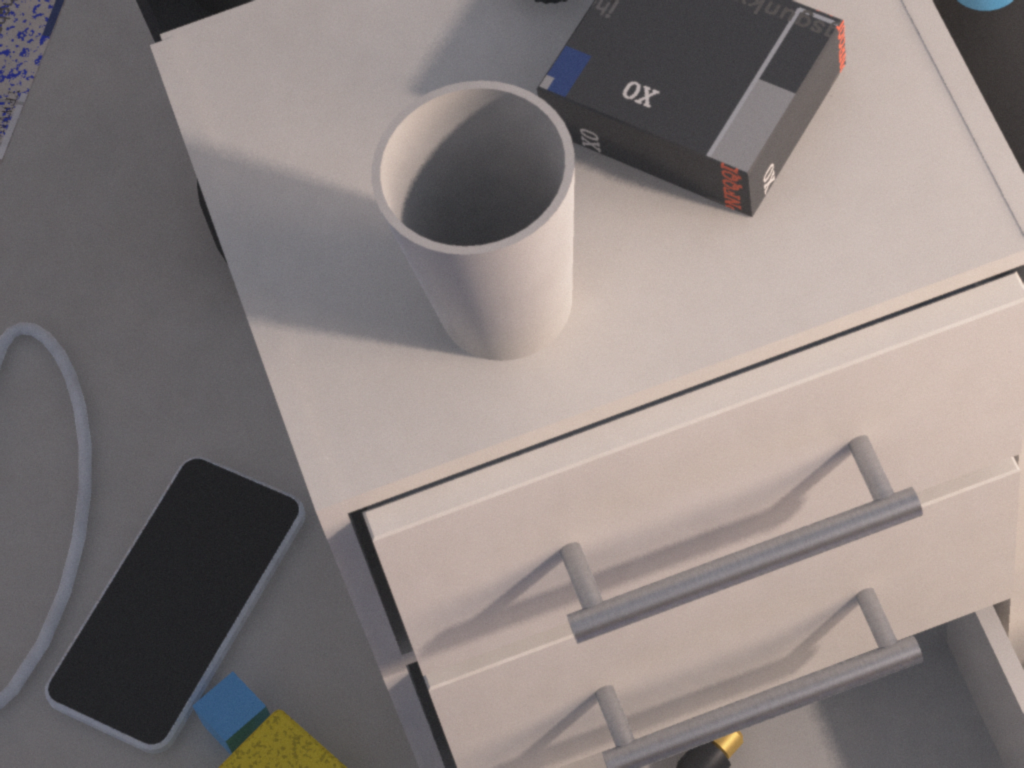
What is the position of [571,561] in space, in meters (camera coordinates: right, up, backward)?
(0.021, -0.063, -1.072)

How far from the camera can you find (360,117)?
3.584 ft

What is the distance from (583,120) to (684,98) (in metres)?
0.04

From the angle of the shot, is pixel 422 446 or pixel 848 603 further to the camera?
pixel 848 603

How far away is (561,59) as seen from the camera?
105.9 cm

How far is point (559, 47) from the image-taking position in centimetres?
109.7

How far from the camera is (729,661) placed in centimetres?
121.2

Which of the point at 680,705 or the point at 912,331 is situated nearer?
the point at 912,331

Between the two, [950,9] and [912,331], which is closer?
[912,331]

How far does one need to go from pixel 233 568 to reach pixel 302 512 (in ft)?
0.14

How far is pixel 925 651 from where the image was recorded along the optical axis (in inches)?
54.68

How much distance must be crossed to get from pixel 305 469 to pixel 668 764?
0.41m

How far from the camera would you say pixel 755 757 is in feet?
4.51

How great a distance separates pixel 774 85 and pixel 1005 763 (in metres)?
0.43

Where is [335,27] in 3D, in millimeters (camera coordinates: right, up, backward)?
(-65, 131, -1113)

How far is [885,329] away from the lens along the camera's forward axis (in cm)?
103.9

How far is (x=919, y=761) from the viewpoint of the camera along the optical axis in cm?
136.4
